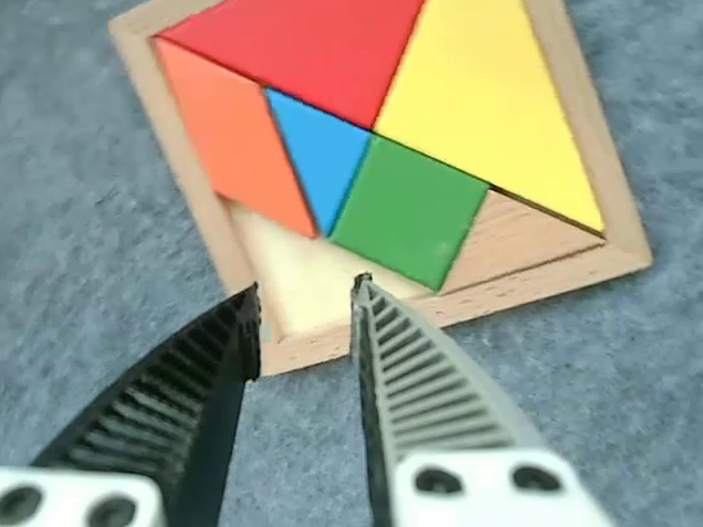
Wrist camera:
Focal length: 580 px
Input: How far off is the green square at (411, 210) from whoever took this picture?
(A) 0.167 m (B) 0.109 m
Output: A
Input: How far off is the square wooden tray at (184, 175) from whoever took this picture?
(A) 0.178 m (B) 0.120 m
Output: A
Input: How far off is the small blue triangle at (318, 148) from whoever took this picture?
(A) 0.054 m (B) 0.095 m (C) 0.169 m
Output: C
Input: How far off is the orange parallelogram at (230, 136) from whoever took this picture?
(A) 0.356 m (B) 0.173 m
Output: B
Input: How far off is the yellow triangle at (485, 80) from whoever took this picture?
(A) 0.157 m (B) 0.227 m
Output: A
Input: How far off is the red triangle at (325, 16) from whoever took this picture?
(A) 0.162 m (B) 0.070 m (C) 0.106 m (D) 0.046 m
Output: A
